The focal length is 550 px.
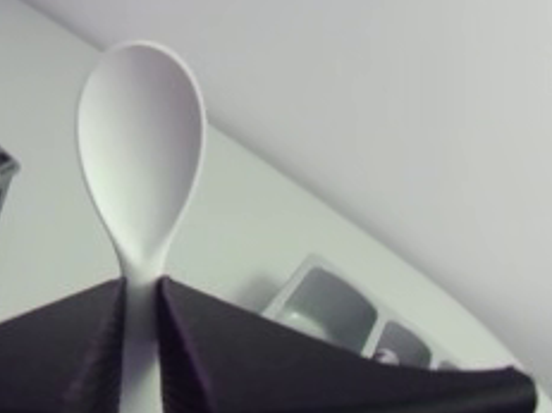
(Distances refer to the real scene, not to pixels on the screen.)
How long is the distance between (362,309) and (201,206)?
0.681 feet

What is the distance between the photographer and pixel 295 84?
720 mm

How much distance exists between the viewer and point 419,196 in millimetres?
715

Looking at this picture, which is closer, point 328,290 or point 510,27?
point 328,290

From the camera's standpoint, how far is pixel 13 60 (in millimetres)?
621

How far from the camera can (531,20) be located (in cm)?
59.5

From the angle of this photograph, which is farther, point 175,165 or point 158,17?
point 158,17

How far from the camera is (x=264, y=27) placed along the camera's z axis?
2.315 ft

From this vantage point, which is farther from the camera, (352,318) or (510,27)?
(510,27)

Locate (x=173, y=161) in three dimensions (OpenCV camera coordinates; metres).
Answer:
(-0.020, -0.009, 0.105)

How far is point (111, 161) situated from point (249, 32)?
25.63 inches

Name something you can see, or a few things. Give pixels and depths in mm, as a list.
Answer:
- white spoon [142, 139]: 104 mm

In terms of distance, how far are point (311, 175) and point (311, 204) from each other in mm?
55

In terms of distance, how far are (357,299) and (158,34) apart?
19.52 inches

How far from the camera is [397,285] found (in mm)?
658

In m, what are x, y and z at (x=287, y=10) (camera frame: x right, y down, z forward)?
(0.023, -0.256, 0.687)

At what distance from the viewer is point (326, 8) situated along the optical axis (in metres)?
0.670

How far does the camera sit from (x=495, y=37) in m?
0.618
